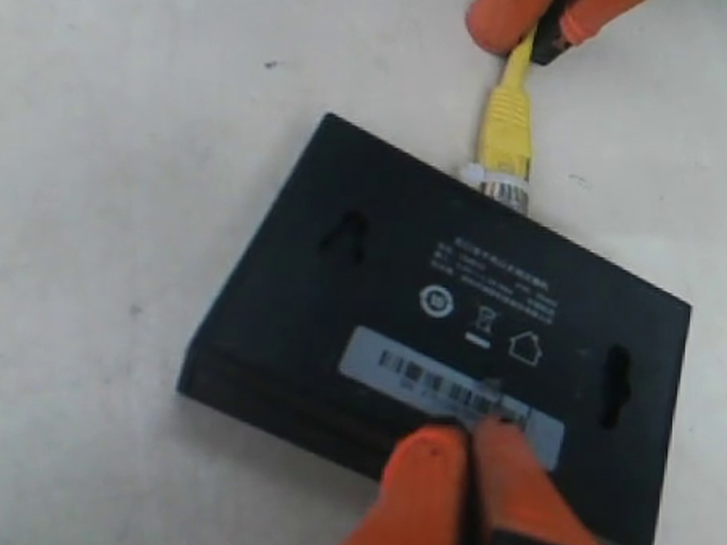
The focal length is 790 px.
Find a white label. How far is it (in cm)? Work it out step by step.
Pixel: (383, 364)
Opposite edges: (348, 348), (560, 448)
Apparent span = sqrt((560 - 348)^2 + (448 - 348)^2) = 234 px
Real span: about 3.8 cm
Depth = focal length * real span / apparent span = 790 * 3.8 / 234 = 12.8 cm
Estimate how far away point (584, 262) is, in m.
0.148
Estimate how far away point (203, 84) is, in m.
0.162
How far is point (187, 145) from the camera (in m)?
0.154
